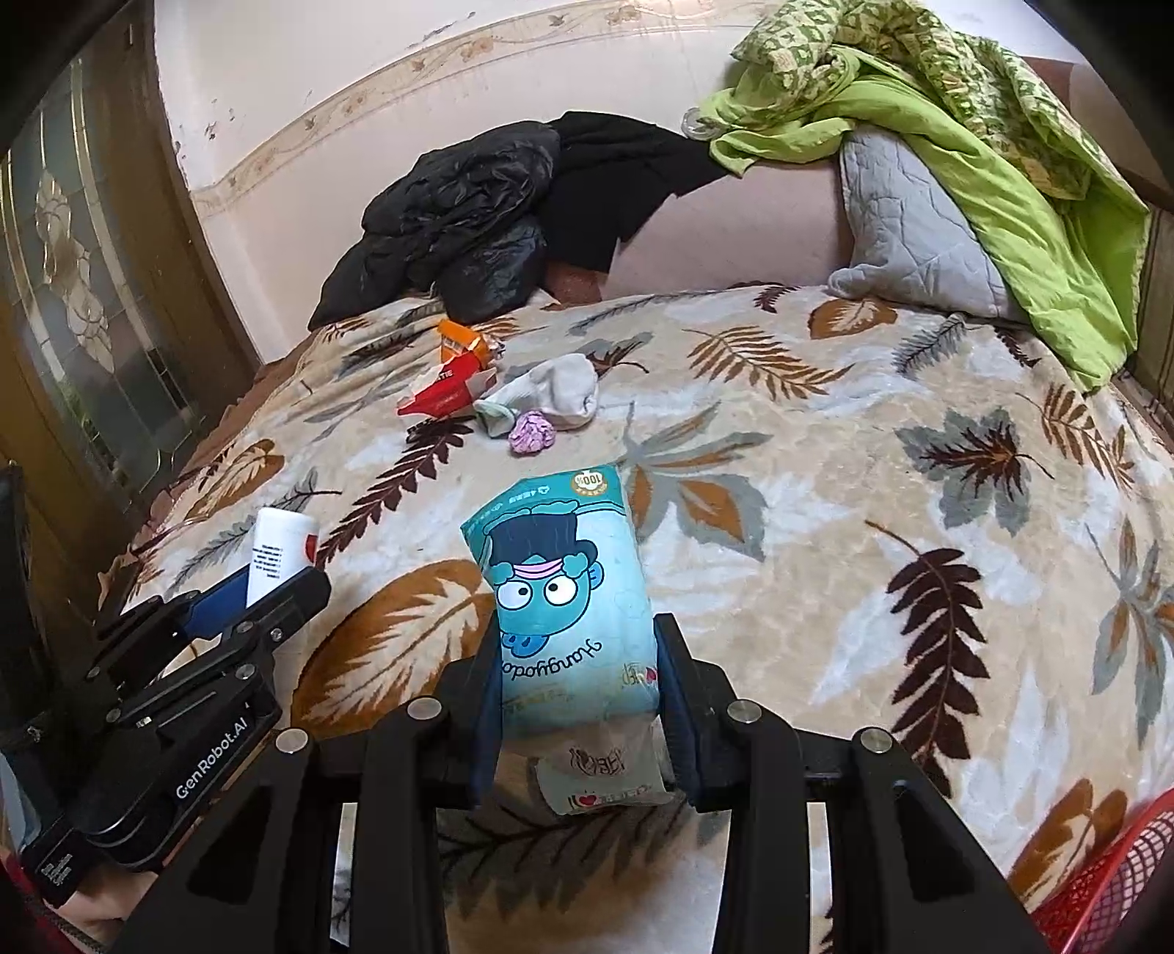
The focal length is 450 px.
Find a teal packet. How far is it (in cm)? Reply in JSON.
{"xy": [552, 544], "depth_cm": 11.5}
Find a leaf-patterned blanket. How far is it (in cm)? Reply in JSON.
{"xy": [886, 514], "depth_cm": 21.9}
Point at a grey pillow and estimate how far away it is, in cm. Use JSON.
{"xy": [919, 253], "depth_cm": 36.1}
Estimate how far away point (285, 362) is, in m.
0.66
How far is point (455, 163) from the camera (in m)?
0.53
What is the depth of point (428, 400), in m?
0.33
